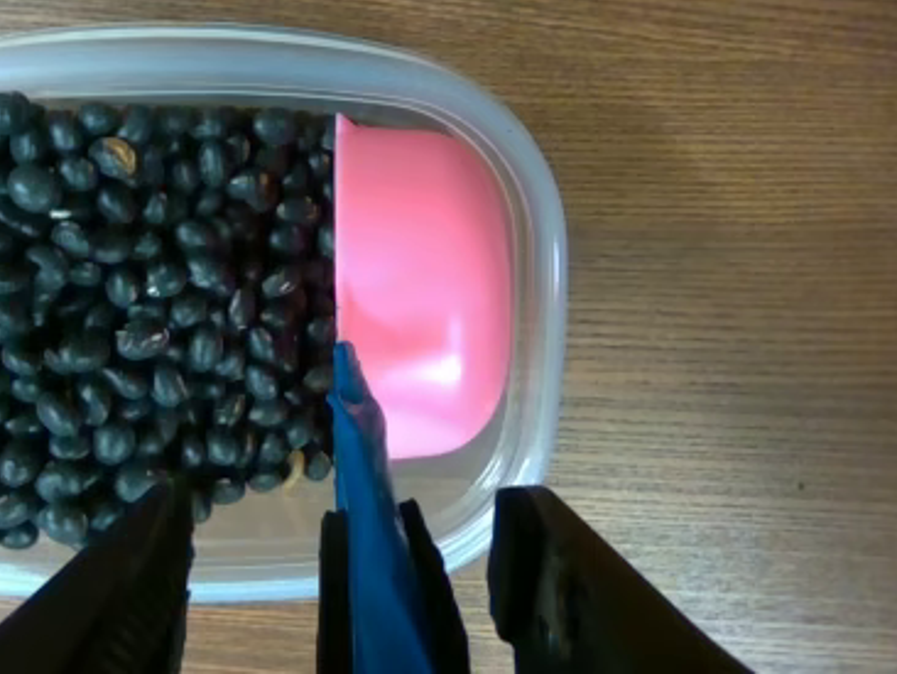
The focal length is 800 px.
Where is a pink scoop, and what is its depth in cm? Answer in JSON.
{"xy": [420, 199], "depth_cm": 15.0}
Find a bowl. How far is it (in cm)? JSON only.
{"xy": [241, 64], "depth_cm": 15.7}
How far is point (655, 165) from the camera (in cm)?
23.8
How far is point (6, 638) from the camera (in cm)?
5.9
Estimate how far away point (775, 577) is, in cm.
26.3
